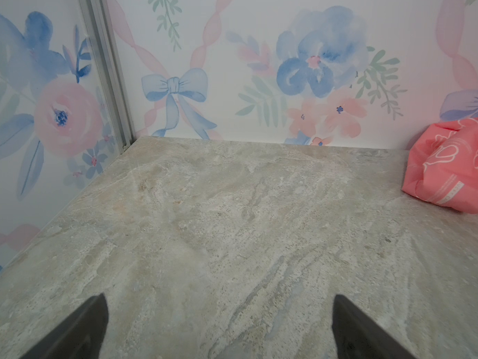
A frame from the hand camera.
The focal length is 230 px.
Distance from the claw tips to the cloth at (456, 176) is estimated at 34.7 cm.
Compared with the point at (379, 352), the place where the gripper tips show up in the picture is higher.
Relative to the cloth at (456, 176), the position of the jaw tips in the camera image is lower.
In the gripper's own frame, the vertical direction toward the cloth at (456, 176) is down.
